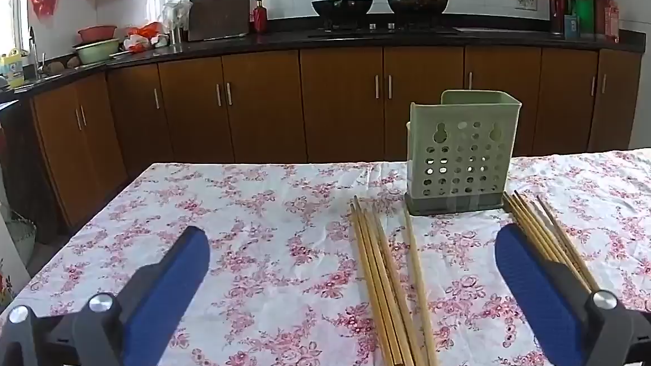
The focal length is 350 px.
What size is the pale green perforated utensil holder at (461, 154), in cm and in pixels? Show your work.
Actual span: about 15.7 cm
Opposite edges: (461, 213), (464, 90)
Span in pixels = sqrt((464 - 461)^2 + (213 - 90)^2) = 123 px
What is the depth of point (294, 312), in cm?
27.1
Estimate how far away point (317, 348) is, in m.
0.23
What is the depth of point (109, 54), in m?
1.82
